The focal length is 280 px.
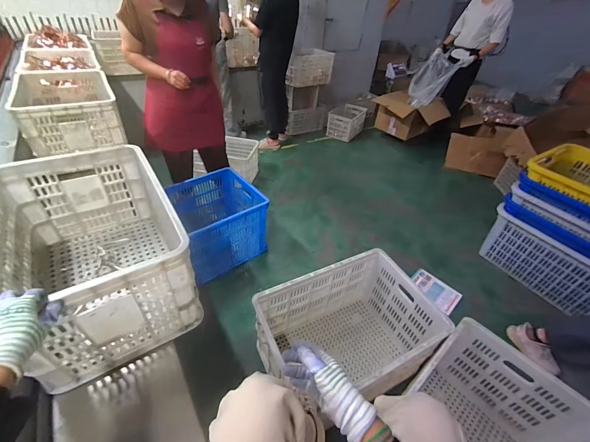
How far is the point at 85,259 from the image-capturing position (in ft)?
2.845

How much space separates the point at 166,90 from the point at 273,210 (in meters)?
1.375

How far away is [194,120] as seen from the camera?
5.844 ft

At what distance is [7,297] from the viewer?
419 mm

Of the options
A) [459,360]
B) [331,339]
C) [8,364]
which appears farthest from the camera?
[331,339]

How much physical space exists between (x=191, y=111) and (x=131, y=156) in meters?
0.970

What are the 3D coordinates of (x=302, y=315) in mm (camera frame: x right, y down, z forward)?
(38, 495, 1459)

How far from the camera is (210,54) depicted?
1.616 m

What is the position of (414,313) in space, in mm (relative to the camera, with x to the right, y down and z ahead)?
(562, 434, 1307)

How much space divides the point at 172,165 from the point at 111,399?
172.5cm

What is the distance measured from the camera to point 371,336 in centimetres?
155.2

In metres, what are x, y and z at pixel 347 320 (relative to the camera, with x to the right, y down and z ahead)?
(0.301, 0.573, 1.605)

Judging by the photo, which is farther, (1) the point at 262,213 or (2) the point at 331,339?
(1) the point at 262,213

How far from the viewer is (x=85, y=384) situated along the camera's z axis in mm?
623

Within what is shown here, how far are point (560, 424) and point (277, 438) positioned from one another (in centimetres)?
119.0

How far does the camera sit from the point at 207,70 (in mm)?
1614

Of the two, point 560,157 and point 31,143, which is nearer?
point 31,143

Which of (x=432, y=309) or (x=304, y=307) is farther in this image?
(x=304, y=307)

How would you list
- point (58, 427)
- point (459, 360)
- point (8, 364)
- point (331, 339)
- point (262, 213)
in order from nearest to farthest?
1. point (8, 364)
2. point (58, 427)
3. point (459, 360)
4. point (331, 339)
5. point (262, 213)

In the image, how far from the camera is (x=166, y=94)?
161.8 centimetres

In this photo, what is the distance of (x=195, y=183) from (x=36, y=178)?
1114mm

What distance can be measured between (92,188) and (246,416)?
0.829 meters

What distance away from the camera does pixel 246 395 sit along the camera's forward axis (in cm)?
44.9
